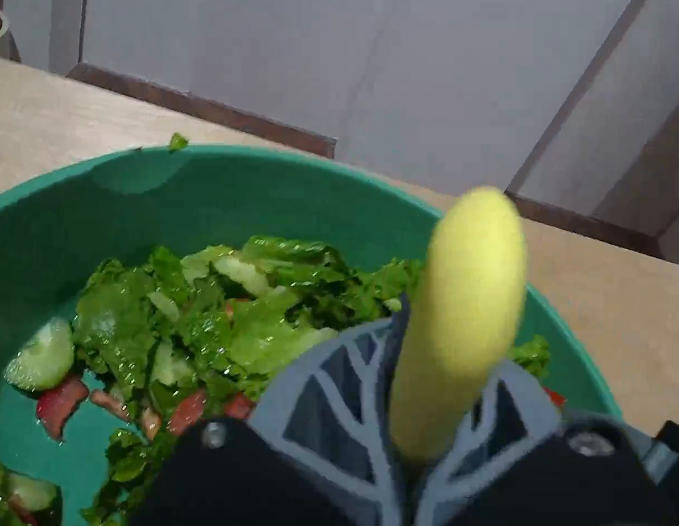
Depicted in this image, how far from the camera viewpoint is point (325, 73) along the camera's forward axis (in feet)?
4.917

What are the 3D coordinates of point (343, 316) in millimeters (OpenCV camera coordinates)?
(1, 22, 216)

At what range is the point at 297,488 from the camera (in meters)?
0.075

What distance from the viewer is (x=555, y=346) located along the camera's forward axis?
208 mm

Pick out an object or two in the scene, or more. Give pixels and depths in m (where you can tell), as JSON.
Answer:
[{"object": "yellow-green utensil", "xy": [466, 319]}, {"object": "salad", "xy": [208, 319], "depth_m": 0.209}]

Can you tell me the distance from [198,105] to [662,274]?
4.686 feet

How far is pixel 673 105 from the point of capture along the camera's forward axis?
1.496m

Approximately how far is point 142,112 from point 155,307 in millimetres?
167

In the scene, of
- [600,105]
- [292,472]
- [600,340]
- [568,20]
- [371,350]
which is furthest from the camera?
[600,105]

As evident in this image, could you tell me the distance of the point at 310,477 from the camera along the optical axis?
82 millimetres

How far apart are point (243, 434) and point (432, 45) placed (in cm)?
130.3

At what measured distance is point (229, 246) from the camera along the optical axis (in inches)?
9.67

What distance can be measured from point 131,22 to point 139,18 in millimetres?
28

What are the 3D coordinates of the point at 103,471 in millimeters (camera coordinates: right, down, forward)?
(-84, 74, 198)

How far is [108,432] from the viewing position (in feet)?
0.682

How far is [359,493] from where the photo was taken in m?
0.079

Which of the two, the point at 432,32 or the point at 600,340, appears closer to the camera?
the point at 600,340

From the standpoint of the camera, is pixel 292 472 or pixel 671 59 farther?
pixel 671 59
